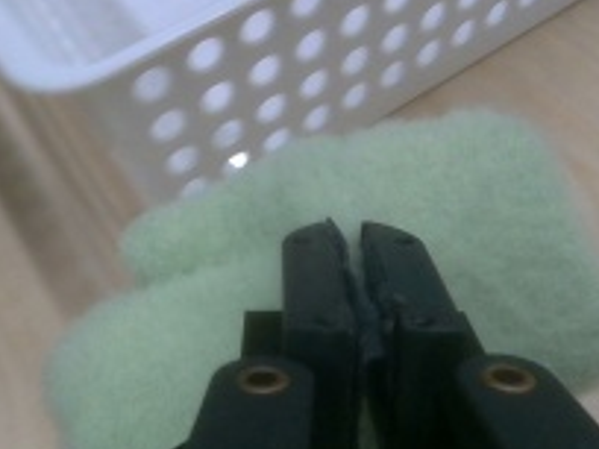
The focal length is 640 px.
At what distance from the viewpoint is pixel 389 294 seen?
8.1 centimetres

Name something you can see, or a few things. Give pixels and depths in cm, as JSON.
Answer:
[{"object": "soft pale-green fleecy cloth", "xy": [488, 224], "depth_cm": 10.6}]

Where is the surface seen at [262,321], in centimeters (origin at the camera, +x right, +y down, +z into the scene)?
(-0.5, 1.3, 8.5)

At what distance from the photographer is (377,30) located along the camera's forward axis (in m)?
0.187

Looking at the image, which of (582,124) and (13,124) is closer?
(582,124)

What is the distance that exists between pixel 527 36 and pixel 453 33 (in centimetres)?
4.7

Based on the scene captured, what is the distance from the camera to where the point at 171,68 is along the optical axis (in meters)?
0.150

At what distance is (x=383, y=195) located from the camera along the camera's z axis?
0.106 m

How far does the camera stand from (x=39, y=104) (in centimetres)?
25.0

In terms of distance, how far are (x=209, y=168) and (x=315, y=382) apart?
4.80 inches

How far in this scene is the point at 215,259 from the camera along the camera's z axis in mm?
111

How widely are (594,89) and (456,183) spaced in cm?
14.6

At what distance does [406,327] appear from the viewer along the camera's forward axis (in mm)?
73

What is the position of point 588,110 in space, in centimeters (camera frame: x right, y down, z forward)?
(10.0, -3.9, 22.1)

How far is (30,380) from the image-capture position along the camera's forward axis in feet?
0.624

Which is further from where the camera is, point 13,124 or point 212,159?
point 13,124

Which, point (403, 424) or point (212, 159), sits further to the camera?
point (212, 159)

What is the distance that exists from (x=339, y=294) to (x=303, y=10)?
10.2cm
